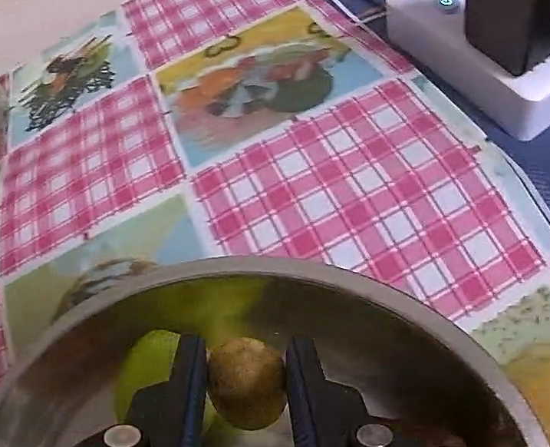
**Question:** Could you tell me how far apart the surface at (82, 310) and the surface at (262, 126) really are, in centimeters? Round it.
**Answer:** About 13 cm.

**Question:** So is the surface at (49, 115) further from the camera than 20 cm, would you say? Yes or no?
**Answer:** Yes.

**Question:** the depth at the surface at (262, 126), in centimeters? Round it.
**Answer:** About 24 cm.

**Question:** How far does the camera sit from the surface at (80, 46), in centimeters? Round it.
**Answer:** About 35 cm.

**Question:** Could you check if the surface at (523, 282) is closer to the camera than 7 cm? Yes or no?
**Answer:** No.

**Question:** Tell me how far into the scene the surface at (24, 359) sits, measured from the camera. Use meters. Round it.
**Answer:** About 0.17 m.

